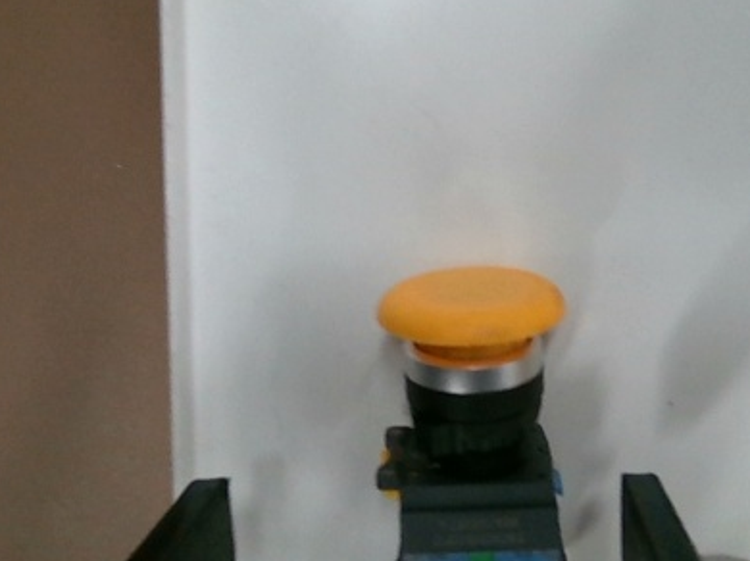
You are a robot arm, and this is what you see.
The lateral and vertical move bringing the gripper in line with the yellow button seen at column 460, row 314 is one centimetre to the right and three centimetres up.
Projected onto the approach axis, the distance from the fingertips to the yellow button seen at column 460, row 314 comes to four centimetres.
